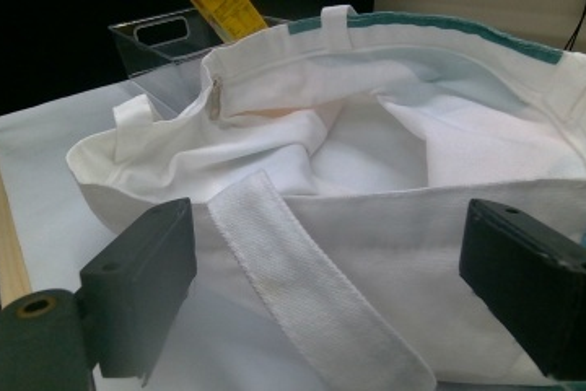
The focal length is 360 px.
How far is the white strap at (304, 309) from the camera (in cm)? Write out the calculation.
True size ≈ 2.3 cm
Opposite edges: (282, 328), (344, 275)
Apparent size = √((344 − 282)² + (328 − 275)²) = 82 px
Distance from the camera = focal length × true size ÷ apparent size = 360 × 2.3 ÷ 82 = 10.1 cm
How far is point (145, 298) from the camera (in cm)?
6.9
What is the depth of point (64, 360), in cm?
4.8
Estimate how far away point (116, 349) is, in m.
0.066
